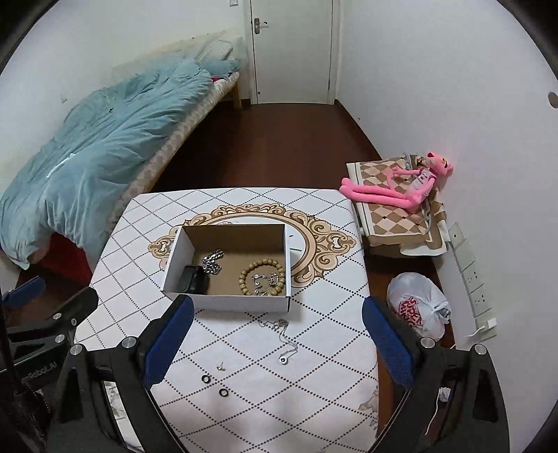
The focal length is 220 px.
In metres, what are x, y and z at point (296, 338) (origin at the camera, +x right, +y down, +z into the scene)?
(0.027, 0.149, 0.291)

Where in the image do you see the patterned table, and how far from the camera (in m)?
(320,366), 0.263 m

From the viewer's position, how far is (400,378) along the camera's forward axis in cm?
6.2

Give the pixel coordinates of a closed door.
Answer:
(292,49)

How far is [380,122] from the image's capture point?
1140 millimetres

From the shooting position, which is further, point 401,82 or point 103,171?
point 401,82

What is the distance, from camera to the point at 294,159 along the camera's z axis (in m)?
1.354

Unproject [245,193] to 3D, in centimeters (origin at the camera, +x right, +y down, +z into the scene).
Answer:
(-7.2, -9.8, 47.9)

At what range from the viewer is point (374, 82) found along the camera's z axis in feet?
3.548

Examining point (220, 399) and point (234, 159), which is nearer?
point (220, 399)

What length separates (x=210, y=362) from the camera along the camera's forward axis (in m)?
0.267

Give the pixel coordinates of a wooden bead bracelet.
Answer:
(280, 271)

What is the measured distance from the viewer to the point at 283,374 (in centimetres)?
25.8

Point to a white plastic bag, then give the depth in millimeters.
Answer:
(418,309), 533 millimeters

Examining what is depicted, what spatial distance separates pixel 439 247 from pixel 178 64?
2.065 meters

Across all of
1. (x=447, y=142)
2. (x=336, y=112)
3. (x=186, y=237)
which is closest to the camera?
(x=186, y=237)

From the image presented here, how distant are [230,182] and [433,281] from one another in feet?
3.848

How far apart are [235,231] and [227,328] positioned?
0.154m

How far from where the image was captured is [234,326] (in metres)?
0.304

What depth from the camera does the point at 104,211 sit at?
40.8 centimetres

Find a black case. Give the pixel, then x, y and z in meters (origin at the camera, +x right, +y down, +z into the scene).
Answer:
[191, 279], at (-0.127, 0.063, 0.296)

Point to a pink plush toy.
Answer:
(412,200)

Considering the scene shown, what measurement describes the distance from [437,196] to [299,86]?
6.377ft
